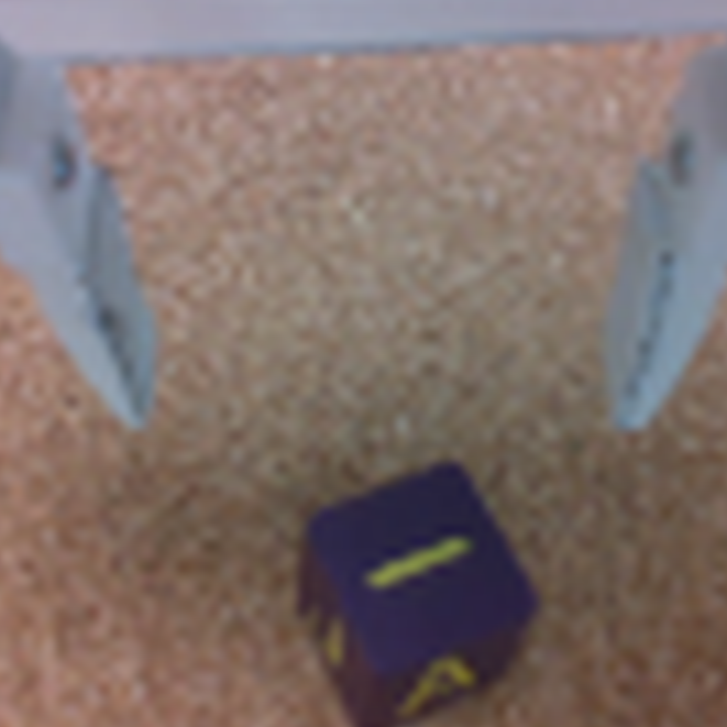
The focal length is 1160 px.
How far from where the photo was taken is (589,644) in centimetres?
24.7

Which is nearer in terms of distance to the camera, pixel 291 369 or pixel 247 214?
pixel 291 369

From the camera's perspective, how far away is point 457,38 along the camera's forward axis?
0.311m

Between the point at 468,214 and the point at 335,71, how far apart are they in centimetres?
6.5

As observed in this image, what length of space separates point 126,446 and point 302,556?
0.061 metres

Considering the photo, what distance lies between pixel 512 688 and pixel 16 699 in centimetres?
9.9

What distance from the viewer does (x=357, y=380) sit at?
0.927 feet

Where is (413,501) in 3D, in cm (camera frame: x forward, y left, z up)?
(22.2, -1.0, -2.7)

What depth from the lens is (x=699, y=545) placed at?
0.263 meters

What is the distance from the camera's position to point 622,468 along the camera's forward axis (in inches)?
10.76

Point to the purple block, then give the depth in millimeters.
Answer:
[413,589], 212 millimeters

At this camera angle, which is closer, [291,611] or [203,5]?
[291,611]

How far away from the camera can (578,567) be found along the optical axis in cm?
25.7

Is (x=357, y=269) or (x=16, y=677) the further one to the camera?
(x=357, y=269)

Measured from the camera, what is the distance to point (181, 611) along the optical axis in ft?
0.806

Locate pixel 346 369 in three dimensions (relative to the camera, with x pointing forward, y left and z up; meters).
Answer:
(0.284, 0.004, -0.001)

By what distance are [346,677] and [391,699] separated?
0.035 feet

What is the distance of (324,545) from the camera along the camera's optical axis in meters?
0.217
